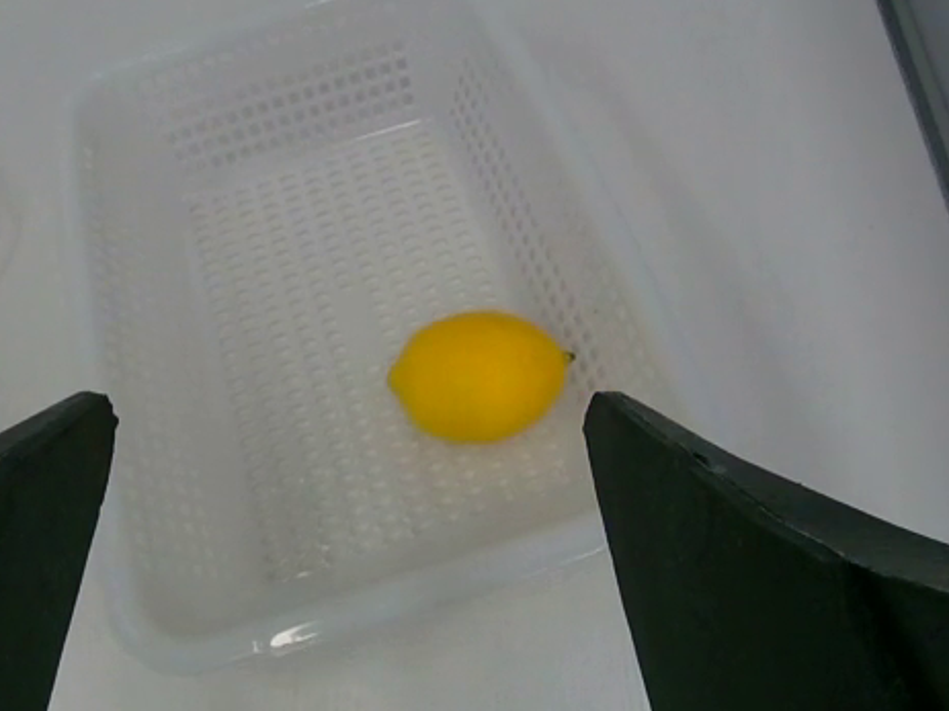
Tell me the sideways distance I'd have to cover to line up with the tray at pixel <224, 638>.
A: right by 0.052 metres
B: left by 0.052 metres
B: left by 0.052 metres
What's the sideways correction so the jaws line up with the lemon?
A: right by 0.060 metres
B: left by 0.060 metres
A: right by 0.060 metres
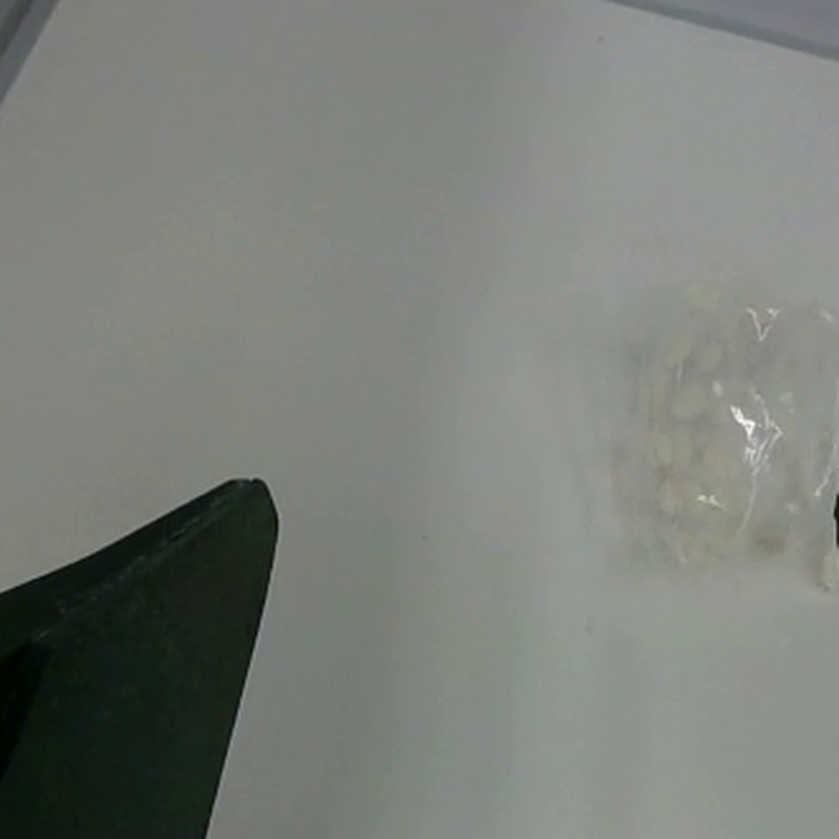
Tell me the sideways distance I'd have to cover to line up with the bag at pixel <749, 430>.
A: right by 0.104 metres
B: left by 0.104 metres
A: right by 0.104 metres
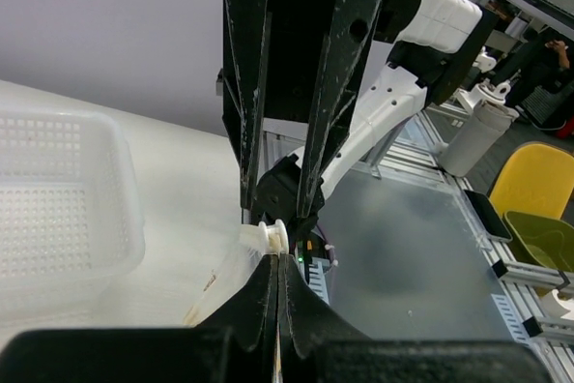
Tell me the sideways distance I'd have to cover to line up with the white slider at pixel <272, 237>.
Left by 0.002 metres
